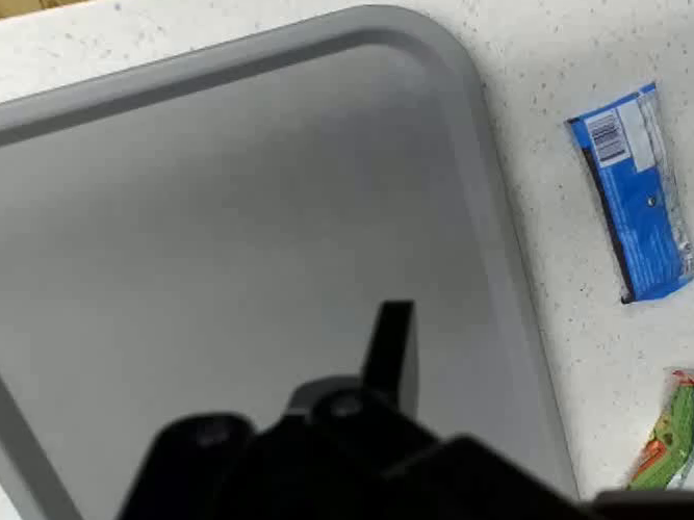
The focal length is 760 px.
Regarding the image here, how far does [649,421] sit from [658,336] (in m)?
0.066

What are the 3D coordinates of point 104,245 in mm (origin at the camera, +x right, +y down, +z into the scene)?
(-122, -8, 420)

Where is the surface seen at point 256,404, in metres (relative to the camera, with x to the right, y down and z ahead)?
(-0.051, 0.084, 0.462)

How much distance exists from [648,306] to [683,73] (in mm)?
150

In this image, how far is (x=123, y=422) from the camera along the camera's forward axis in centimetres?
45.7

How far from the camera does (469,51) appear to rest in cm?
40.3

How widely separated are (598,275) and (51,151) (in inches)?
12.25

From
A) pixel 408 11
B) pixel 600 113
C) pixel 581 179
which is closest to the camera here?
pixel 408 11

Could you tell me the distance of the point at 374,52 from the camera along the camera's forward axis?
0.397m

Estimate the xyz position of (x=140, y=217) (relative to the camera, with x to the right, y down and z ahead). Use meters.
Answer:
(-0.104, -0.022, 0.416)

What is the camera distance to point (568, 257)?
45.2 centimetres

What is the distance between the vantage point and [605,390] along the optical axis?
489 millimetres

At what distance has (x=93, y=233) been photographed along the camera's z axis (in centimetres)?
41.7

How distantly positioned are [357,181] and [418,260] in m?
0.060

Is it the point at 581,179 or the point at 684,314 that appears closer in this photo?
the point at 581,179

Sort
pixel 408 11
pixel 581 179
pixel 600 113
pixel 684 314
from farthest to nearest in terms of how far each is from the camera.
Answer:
pixel 684 314 > pixel 581 179 > pixel 600 113 > pixel 408 11

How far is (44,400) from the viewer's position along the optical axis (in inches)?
17.59

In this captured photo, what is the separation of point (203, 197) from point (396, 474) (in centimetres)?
33.6

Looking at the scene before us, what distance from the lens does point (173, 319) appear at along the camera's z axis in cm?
43.8

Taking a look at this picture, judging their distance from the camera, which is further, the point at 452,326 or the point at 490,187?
the point at 452,326

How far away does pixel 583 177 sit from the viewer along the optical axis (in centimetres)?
43.5

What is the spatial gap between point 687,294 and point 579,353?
8.2cm
